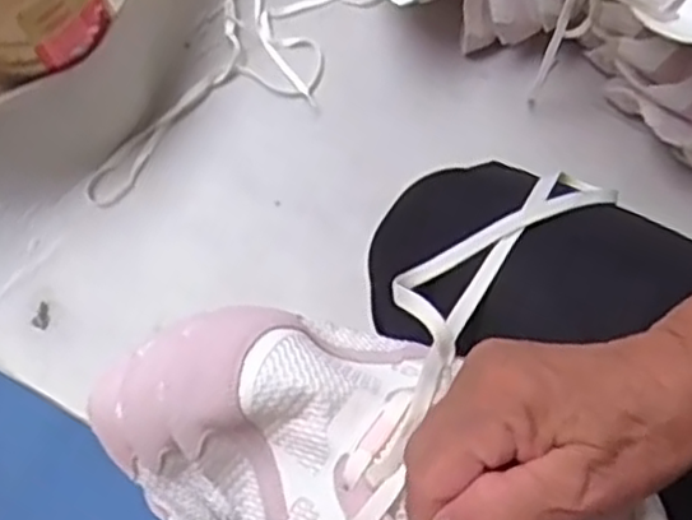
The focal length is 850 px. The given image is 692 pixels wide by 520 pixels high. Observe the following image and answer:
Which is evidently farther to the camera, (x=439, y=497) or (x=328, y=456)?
(x=328, y=456)

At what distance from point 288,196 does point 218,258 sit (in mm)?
93

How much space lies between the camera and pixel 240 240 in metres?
0.831

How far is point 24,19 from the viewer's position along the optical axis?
0.685 m

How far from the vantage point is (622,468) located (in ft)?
0.841

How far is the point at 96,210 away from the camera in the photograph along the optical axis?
839mm

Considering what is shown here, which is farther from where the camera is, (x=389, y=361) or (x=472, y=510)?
(x=389, y=361)

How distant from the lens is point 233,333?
0.345 m

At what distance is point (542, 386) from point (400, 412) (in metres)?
0.094

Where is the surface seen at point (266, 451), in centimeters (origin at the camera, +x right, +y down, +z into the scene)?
(-3.3, 8.1, 35.4)

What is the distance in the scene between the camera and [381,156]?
87.7 cm

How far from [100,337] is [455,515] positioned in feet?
1.979

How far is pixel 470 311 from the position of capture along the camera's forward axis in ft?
1.298

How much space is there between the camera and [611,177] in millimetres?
854

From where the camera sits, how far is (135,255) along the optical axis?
2.715 ft

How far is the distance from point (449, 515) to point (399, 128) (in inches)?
25.60

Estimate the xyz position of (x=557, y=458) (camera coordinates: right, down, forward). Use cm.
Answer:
(6.5, 6.1, 25.5)

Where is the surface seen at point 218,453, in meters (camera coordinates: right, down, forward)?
(-0.053, 0.081, 0.352)

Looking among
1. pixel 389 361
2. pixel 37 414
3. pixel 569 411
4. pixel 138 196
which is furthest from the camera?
pixel 138 196

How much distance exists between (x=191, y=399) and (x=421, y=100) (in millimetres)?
609

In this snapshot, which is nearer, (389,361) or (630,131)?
(389,361)

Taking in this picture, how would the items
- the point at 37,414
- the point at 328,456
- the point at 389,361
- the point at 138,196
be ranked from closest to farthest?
the point at 328,456, the point at 389,361, the point at 37,414, the point at 138,196

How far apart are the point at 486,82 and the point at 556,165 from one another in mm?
113
